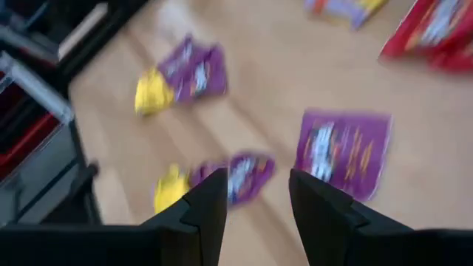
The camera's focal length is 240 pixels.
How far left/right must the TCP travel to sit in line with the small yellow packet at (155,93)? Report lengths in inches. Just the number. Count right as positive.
-5.0
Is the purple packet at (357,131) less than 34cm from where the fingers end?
Yes
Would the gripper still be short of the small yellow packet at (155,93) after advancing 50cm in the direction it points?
No
